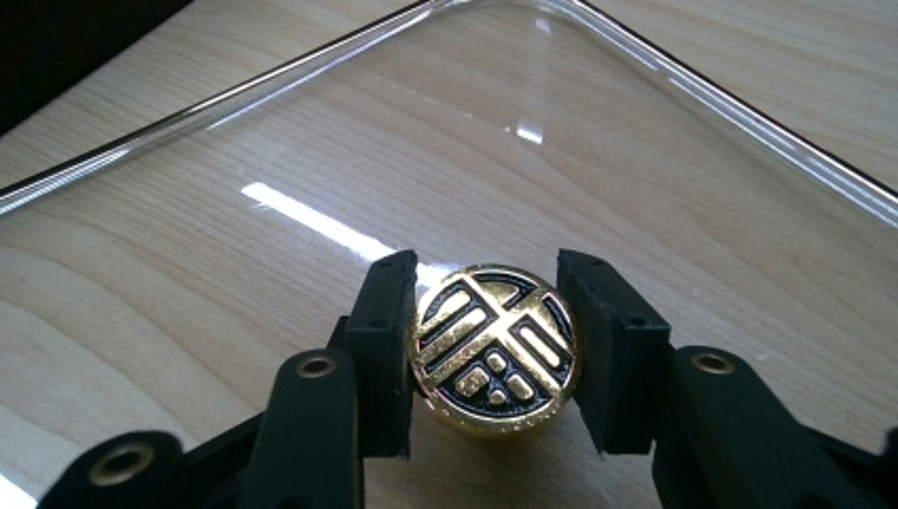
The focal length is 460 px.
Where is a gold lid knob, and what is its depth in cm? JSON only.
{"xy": [494, 348], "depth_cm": 7.7}
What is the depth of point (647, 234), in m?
0.14
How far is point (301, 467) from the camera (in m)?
0.05
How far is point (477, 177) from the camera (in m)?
0.15
